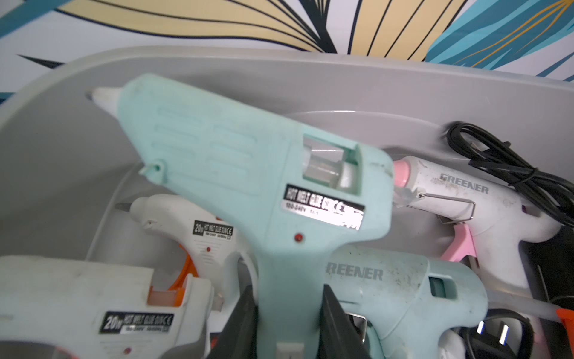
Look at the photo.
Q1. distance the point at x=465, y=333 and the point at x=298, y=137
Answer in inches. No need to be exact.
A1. ~7 inches

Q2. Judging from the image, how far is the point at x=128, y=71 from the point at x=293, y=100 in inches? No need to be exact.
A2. ~4 inches

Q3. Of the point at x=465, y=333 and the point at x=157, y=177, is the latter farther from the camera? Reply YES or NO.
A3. NO

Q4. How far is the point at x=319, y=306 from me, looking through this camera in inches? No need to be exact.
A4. ~3 inches

